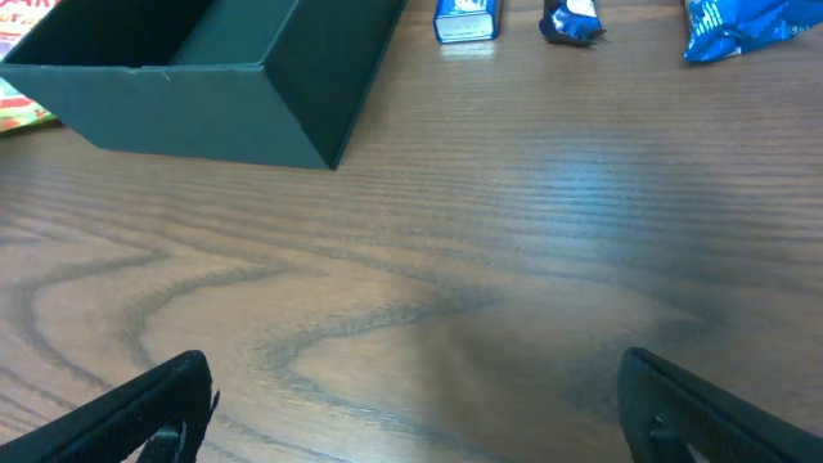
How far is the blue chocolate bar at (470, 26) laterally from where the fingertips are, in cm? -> Right: 3.8 cm
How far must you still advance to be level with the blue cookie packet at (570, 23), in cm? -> 19.0 cm
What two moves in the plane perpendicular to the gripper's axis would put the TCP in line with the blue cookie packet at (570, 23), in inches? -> Right: 3.6 in, up: 3.1 in
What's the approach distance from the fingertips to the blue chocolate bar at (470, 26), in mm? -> 223 mm
